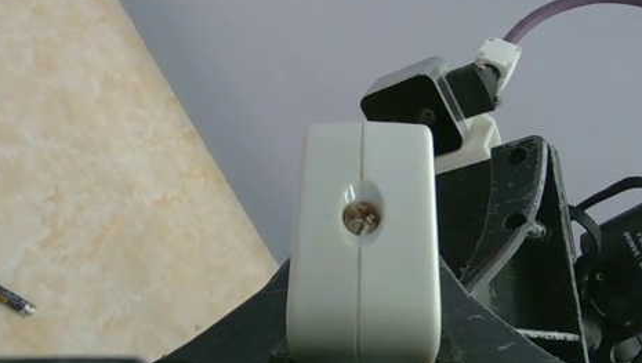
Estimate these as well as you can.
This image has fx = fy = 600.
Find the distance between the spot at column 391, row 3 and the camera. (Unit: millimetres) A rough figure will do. About 782 mm from the camera.
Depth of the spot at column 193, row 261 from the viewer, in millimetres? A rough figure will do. Somewhere near 699 mm.
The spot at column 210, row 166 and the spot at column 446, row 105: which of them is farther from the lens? The spot at column 210, row 166.
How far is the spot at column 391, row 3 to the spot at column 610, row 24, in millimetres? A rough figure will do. Looks like 277 mm.
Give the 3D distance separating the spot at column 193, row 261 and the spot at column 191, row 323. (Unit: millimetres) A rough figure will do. Best guess: 79 mm.
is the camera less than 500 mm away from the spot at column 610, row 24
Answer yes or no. No
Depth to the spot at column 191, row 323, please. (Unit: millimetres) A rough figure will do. 646 mm.
